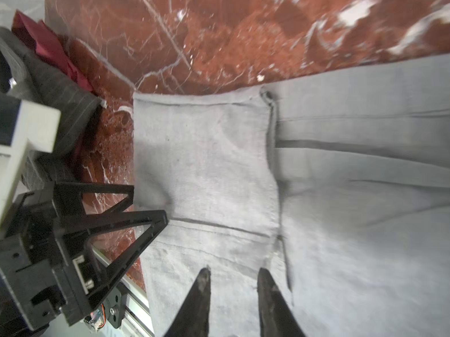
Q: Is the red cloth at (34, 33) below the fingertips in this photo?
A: no
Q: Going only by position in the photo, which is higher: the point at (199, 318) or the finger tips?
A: the finger tips
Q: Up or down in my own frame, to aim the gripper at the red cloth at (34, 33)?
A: up
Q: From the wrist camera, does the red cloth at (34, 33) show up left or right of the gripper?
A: left
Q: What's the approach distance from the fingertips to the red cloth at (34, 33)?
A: about 292 millimetres
